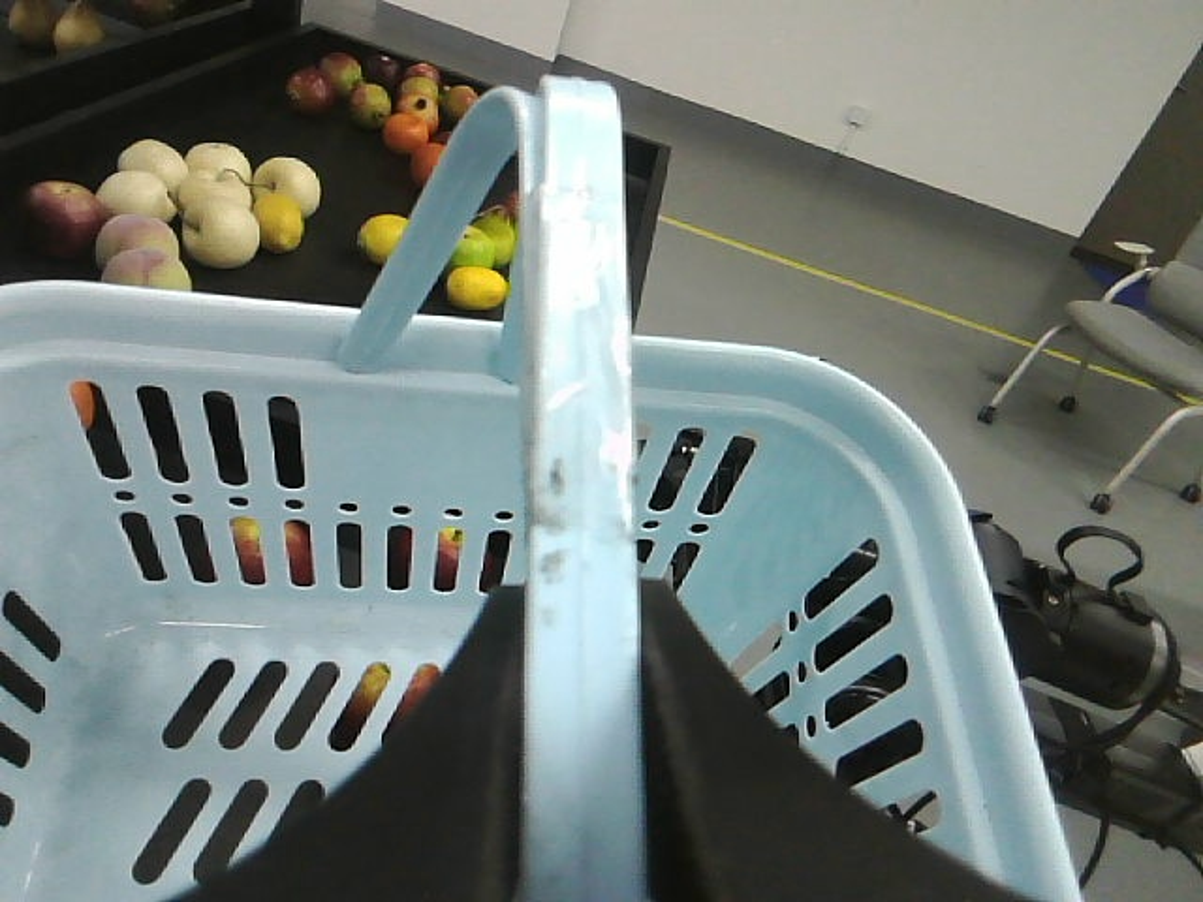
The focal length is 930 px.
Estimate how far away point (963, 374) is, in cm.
327.8
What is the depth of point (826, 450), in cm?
26.7
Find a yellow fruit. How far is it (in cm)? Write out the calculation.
Location: (386, 224)
Endpoints: (368, 257), (389, 215)
Apparent span = sqrt((389 - 368)^2 + (257 - 215)^2) = 47 px
Real span ≈ 5.8 cm
Depth = focal length * real span / apparent span = 930 * 5.8 / 47 = 114.8 cm
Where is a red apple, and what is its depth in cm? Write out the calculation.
Location: (64, 215)
Endpoints: (67, 183), (67, 258)
Apparent span = 258 - 183 = 75 px
Real span ≈ 7.6 cm
Depth = focal length * real span / apparent span = 930 * 7.6 / 75 = 94.2 cm
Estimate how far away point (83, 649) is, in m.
0.324
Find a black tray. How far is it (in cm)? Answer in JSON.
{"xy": [228, 98], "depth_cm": 145.8}
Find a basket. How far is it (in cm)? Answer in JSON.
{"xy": [177, 681], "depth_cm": 33.3}
